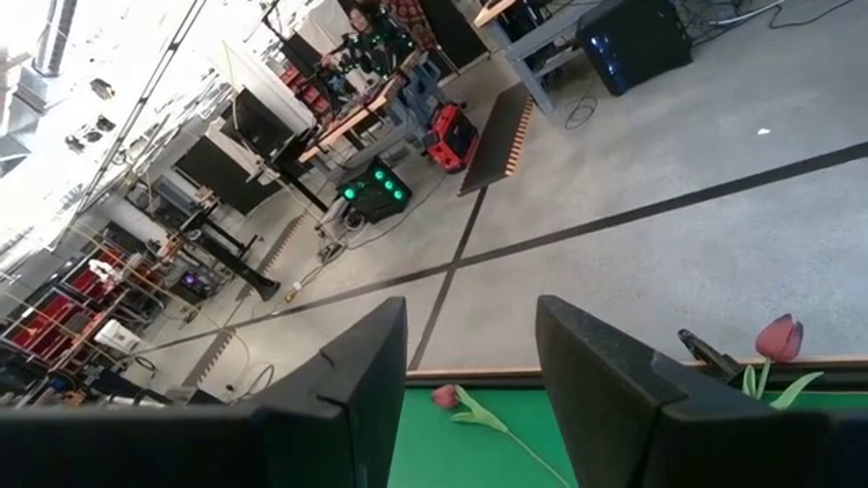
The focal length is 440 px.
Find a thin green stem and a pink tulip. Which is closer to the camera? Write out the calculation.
Thin green stem: at (507, 433), depth ≈ 59.8 cm
Pink tulip: at (779, 339), depth ≈ 42.6 cm
Compare the depths: 42.6 < 59.8
Closer: pink tulip
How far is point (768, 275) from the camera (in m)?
1.36
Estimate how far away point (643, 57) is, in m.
2.45
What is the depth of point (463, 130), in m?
3.52
